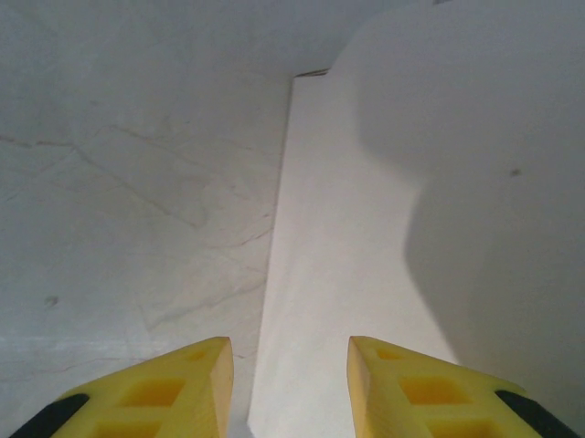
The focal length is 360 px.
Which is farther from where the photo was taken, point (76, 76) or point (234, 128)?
point (234, 128)

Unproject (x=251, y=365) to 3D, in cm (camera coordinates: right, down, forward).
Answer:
(-2.0, 8.4, 20.6)

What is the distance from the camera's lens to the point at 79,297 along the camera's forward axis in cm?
14.4

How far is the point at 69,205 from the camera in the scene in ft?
0.439

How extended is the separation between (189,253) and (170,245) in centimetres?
1.0

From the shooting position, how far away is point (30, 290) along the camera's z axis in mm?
133

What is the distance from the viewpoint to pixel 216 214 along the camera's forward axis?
17.0cm

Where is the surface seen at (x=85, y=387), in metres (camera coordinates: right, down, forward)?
(-0.037, 0.031, 0.066)

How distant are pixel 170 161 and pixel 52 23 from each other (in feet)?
0.197

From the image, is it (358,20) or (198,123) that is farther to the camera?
(358,20)

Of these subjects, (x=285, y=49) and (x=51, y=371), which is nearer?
(x=51, y=371)

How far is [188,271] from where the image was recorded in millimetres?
169

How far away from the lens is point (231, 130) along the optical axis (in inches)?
6.45

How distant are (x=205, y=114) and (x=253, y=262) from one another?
0.078 metres

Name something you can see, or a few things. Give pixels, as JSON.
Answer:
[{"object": "box", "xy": [366, 228]}]

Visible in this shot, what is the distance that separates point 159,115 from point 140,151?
0.054ft

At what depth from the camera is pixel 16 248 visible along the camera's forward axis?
0.418 ft

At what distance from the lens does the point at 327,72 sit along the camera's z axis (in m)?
0.180
